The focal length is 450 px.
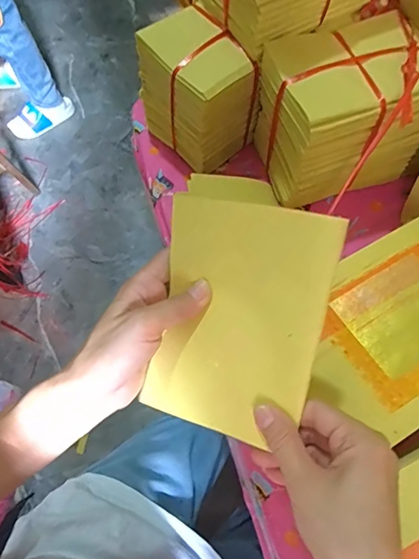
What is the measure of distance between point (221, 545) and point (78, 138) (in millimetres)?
1396

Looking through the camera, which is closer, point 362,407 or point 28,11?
point 362,407

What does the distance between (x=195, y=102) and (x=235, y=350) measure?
0.302 metres

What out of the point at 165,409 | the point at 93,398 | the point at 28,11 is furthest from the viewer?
the point at 28,11

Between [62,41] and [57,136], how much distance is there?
1.572ft

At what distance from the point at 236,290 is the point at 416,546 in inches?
8.86

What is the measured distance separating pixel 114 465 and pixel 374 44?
0.601 metres

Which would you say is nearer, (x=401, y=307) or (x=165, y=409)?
(x=165, y=409)

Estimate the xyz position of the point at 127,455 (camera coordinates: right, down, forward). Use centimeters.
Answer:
(-11.4, 24.6, 61.7)

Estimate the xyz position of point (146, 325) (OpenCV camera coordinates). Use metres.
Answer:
(-0.042, 0.031, 0.296)

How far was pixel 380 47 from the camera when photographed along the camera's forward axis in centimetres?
48.3

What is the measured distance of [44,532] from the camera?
1.678ft

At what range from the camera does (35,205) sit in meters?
1.510

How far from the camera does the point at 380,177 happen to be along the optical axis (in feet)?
1.893

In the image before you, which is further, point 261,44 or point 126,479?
point 126,479

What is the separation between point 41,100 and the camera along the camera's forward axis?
1.545m

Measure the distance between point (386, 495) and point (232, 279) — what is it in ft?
0.533

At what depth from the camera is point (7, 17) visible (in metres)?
1.314

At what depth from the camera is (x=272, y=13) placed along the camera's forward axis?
464 mm

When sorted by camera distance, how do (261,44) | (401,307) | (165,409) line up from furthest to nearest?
(261,44), (401,307), (165,409)

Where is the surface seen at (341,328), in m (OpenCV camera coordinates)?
(0.126, 0.047, 0.424)

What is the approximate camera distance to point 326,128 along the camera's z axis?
1.455ft

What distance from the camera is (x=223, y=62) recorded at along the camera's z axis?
49.6 cm
